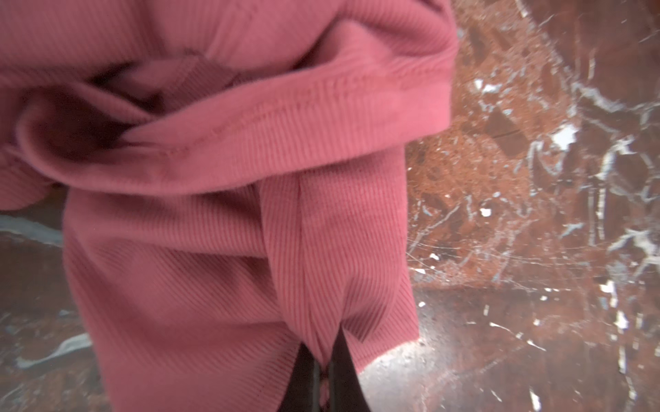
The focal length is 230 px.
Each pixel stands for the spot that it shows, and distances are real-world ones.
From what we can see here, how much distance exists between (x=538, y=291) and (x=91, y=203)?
232 millimetres

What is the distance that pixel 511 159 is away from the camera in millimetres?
144

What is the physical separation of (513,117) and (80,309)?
0.236m

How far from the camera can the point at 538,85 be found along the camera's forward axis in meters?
0.150

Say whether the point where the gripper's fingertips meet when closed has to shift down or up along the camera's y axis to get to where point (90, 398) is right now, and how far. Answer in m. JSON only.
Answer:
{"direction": "down", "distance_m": 0.027}

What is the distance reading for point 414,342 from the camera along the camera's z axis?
0.421 feet

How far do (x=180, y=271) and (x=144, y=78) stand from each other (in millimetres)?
65

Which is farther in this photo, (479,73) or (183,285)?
(479,73)

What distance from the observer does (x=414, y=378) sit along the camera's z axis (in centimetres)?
12.8

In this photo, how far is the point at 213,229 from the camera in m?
0.081

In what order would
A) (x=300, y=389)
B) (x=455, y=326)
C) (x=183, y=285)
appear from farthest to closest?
(x=455, y=326), (x=183, y=285), (x=300, y=389)

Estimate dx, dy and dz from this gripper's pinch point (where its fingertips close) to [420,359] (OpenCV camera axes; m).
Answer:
(0.052, 0.029, 0.035)

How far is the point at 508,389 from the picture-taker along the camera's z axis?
139 mm

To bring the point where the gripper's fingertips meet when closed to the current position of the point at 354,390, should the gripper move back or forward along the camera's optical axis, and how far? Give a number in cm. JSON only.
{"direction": "back", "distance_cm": 3.3}

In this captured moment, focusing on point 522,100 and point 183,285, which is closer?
point 183,285

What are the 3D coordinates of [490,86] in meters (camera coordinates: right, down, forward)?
(0.100, -0.069, 0.143)

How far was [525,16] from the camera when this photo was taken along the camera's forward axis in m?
0.150

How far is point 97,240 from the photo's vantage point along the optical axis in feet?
0.276

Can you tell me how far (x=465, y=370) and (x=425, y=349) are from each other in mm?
29

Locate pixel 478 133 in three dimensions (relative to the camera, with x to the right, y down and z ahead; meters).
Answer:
(0.091, -0.041, 0.140)

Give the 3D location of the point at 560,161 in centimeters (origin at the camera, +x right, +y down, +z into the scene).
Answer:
(15.2, -2.7, 15.2)

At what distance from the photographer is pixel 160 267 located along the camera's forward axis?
0.086 meters

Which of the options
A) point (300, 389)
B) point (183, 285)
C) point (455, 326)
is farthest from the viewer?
point (455, 326)

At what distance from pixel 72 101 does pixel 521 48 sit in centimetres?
22.8

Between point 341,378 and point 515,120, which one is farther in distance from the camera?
point 515,120

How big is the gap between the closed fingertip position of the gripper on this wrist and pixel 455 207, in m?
0.099

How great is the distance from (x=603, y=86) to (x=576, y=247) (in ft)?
0.352
